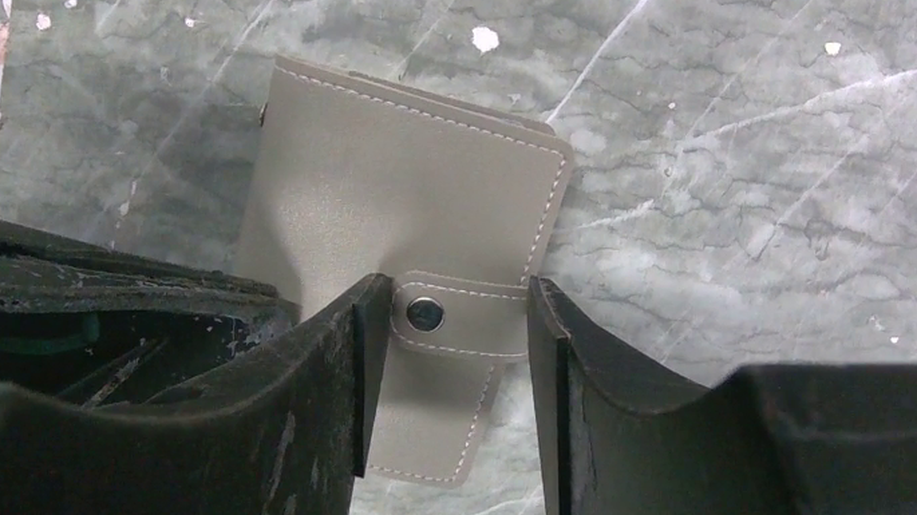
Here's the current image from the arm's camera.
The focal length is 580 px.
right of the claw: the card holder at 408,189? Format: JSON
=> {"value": false}
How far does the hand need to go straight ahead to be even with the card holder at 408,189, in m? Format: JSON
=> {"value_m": 0.020}
